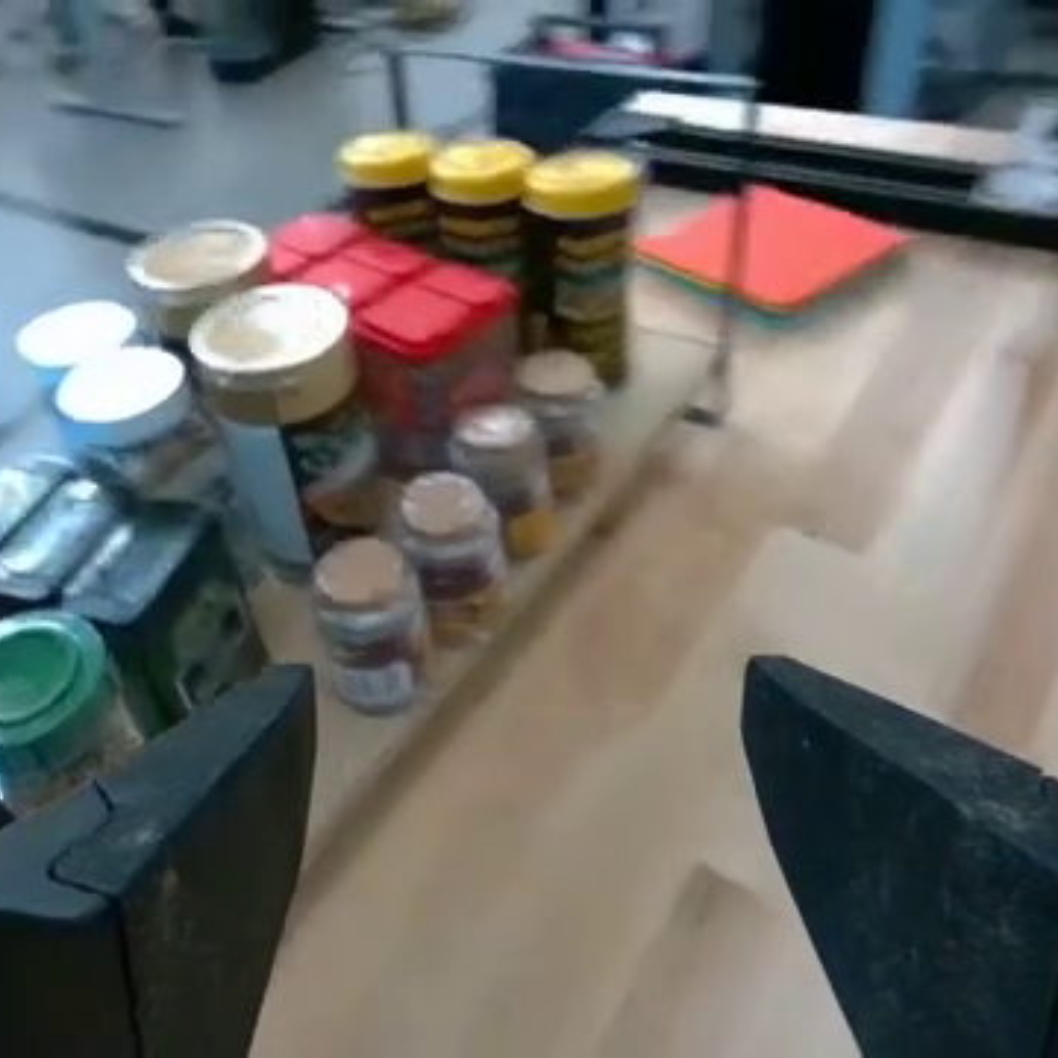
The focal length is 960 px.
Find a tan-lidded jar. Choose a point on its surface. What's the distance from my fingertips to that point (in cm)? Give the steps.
Where the fingertips would meet: pixel (521, 703), depth ≈ 11.0 cm
Tan-lidded jar: pixel (559, 386), depth ≈ 39.0 cm
Ahead = object depth − fingertip depth = 39.0 − 11.0 = 28.0 cm
Right of the fingertips ≈ 4.2 cm
Down from the fingertips ≈ -8.1 cm
Distance = √(ahead² + right² + down²) = √(28.0² + 4.2² + (-8.1)²) = 29.4 cm
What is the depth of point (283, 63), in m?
3.78
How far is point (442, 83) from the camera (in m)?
3.37
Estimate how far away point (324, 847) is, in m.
0.37
